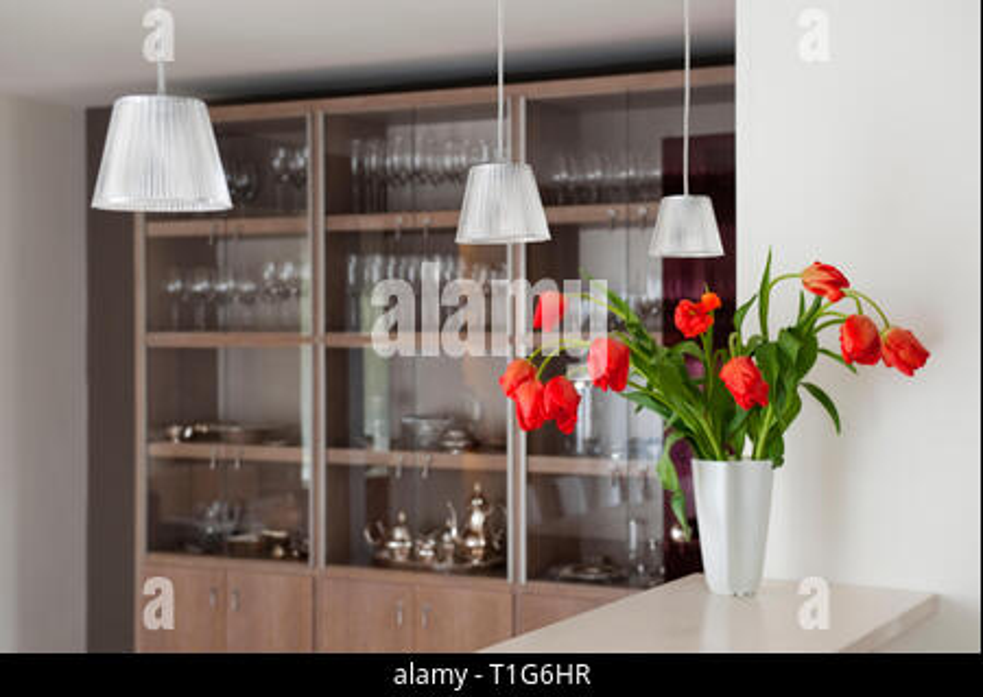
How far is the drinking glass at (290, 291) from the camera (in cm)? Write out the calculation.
Endpoints: (290, 260), (290, 328)
True size ≈ 24.4 cm
Size in pixels = 328 - 260 = 68 px
Focal length ≈ 1310 px
Depth = focal length · true size / size in pixels = 1310 · 24.4 / 68 = 470.1 cm
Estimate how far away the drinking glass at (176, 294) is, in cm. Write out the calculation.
Endpoints: (173, 267), (178, 329)
True size ≈ 23.5 cm
Size in pixels = √((178 - 173)² + (329 - 267)²) = 62 px
Depth = focal length · true size / size in pixels = 1310 · 23.5 / 62 = 496.5 cm
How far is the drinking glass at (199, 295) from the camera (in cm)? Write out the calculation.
Endpoints: (200, 267), (202, 329)
True size ≈ 23.2 cm
Size in pixels = √((202 - 200)² + (329 - 267)²) = 62 px
Depth = focal length · true size / size in pixels = 1310 · 23.2 / 62 = 490.2 cm
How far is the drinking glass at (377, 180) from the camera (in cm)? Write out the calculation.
Endpoints: (378, 138), (377, 212)
True size ≈ 26.0 cm
Size in pixels = √((378 - 377)² + (212 - 138)²) = 74 px
Depth = focal length · true size / size in pixels = 1310 · 26.0 / 74 = 460.3 cm
